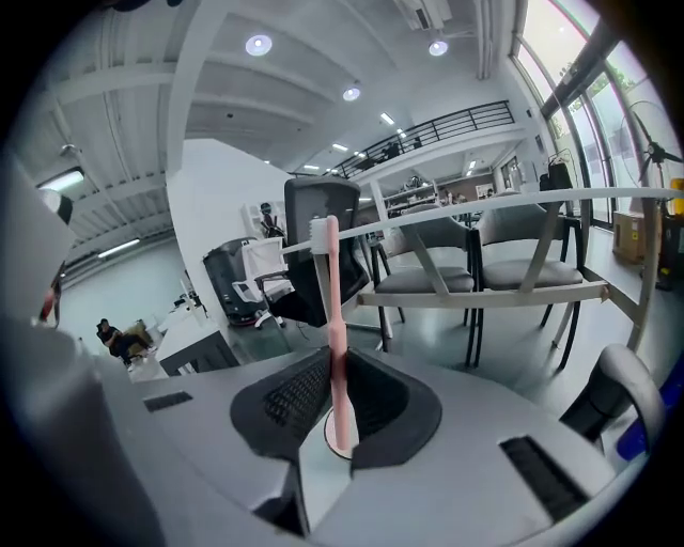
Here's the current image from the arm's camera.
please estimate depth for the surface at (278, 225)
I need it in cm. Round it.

Maybe 240 centimeters.

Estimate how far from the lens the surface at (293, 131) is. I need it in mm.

Roughly 5321 millimeters from the viewpoint.

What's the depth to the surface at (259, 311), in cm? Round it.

The surface at (259, 311) sits about 182 centimeters away.

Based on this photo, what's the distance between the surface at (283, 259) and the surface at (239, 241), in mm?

Around 703 millimeters.

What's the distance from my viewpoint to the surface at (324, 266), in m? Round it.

It's roughly 0.55 meters from the lens.

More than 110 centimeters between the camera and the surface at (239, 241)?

yes

